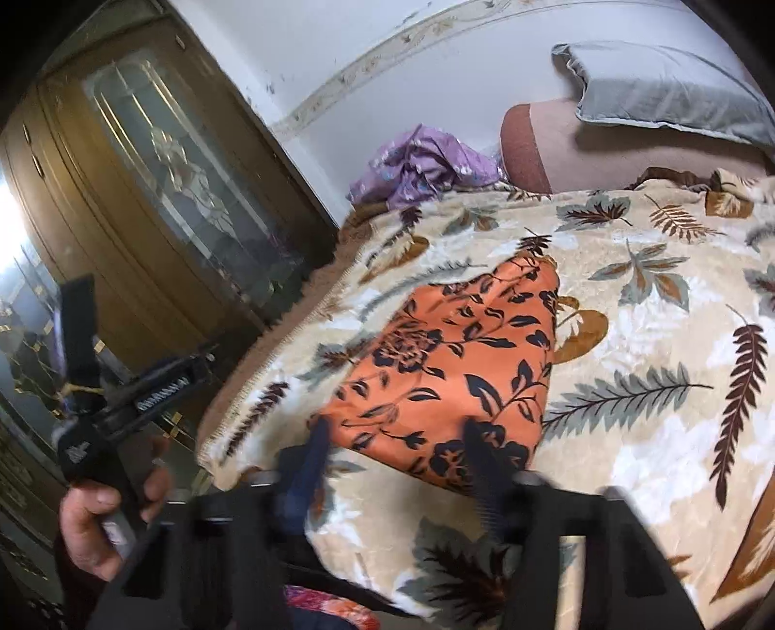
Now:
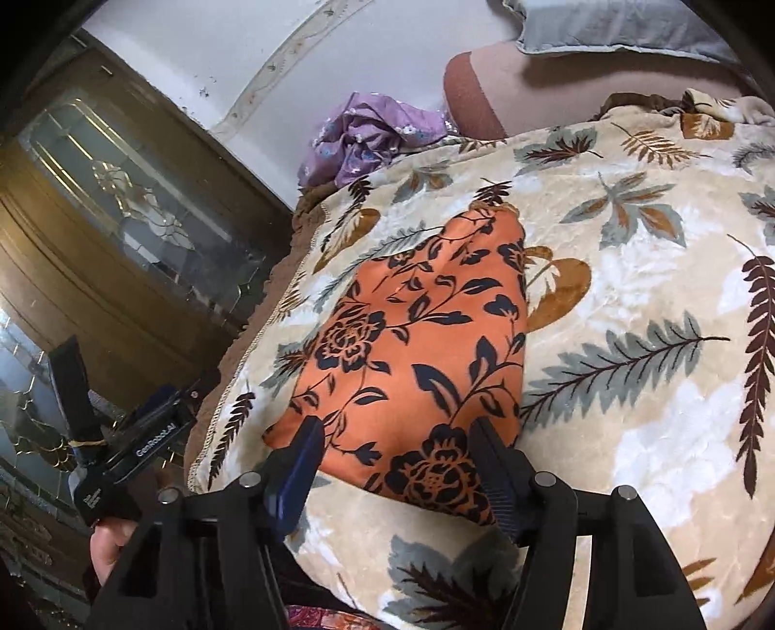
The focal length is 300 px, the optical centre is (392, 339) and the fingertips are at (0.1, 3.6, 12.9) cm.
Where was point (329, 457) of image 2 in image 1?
[377, 442]
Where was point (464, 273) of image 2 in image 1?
[511, 309]
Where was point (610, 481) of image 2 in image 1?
[608, 482]
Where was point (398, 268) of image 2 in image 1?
[452, 296]
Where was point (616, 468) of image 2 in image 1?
[614, 472]
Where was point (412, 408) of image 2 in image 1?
[461, 408]
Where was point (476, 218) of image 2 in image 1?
[523, 265]
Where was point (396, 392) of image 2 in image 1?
[448, 394]
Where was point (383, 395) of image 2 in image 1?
[435, 395]
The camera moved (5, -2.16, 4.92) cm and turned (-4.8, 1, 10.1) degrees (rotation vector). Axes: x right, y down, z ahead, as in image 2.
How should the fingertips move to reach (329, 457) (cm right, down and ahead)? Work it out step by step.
Same point in image 1: (377, 442)
Lens distortion: too large to triangulate
Depth ≈ 22.8 cm
Right of the camera ≈ -5.2 cm
Down from the camera ≈ 9.7 cm
From the fingertips = (right, down, depth) - fingertips = (-5.2, 9.7, 22.8) - (0.1, 3.6, 12.9) = (-5.3, 6.1, 9.9) cm
Is that point where the fingertips would close? no
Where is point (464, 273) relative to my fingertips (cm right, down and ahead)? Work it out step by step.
Same point in image 1: (511, 309)
Lens distortion: too large to triangulate
Depth ≈ 25.1 cm
Right of the camera ≈ 6.3 cm
Down from the camera ≈ -5.7 cm
From the fingertips = (right, down, depth) - fingertips = (6.3, -5.7, 25.1) - (0.1, 3.6, 12.9) = (6.2, -9.3, 12.2) cm
Is that point where the fingertips would close? no
